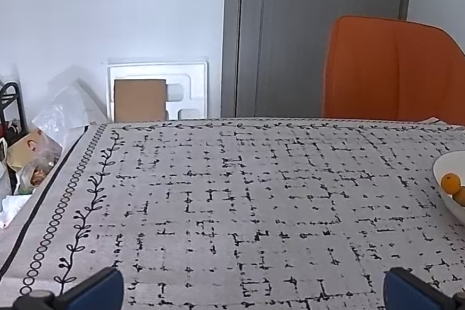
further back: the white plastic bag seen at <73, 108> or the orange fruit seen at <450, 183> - the white plastic bag
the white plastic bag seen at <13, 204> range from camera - 135.0 centimeters
